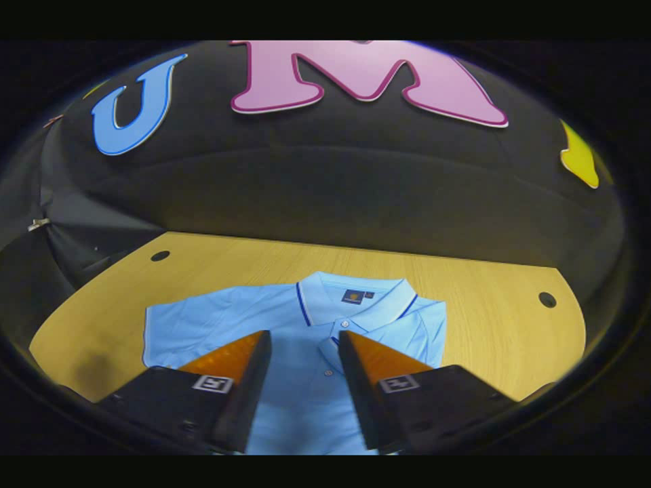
Prompt: Tell me the distance from the camera to point (247, 379). Use metres. No need to be exact.
Response: ~0.07 m

Prompt: Point (383, 191) further away than point (416, 329)?
Response: yes

Prompt: what is distance of point (304, 144) to the camera
Use metres. No need to be exact.
Response: ~0.27 m

Prompt: Guess how far point (457, 320) is from the lens. Use metres. No need to be exact.
Response: ~0.25 m

Prompt: Is it point (291, 378) or point (332, 231) that's farther from the camera?
Response: point (332, 231)

